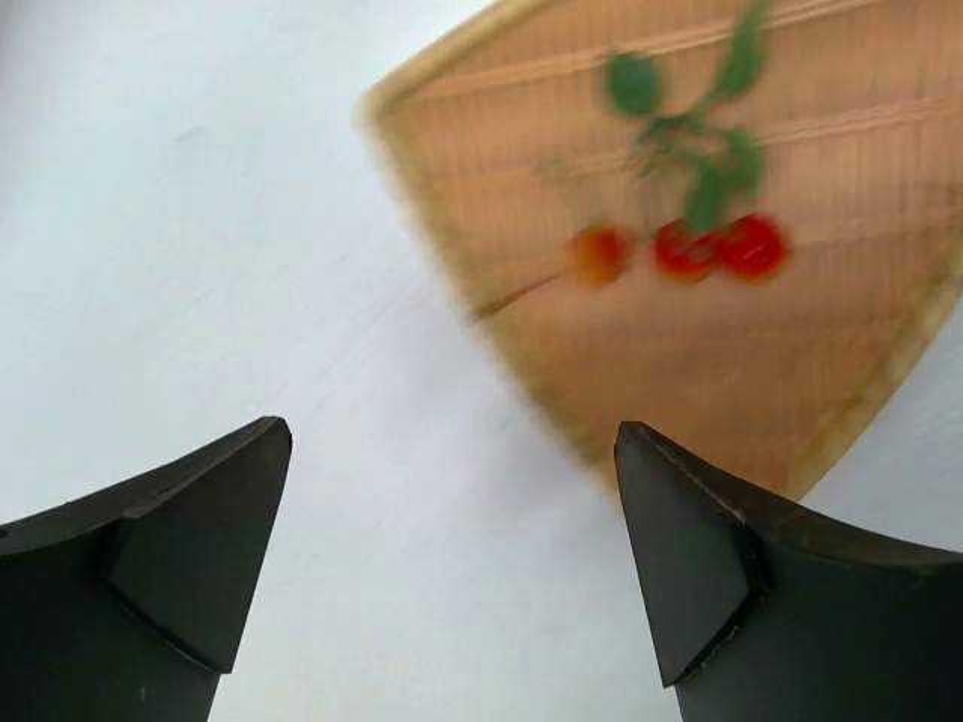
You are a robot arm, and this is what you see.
From the fingertips, the distance to the cherry near x=757, y=248 comes to 14.5 cm.
In this image, the wicker basket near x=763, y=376 sits on the gripper's right.
The along-axis distance from the fingertips to the wicker basket works out to 5.7 cm.
